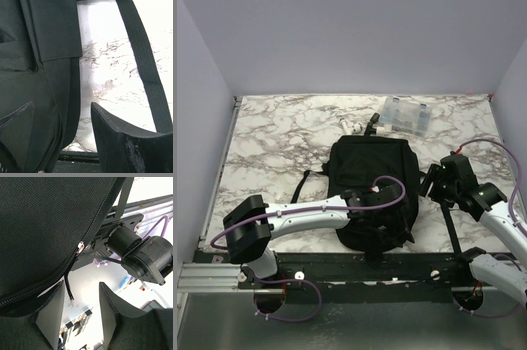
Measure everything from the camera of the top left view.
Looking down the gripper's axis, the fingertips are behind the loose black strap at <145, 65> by 8.4 cm.
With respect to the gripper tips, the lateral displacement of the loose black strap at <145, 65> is 12.7 cm right.
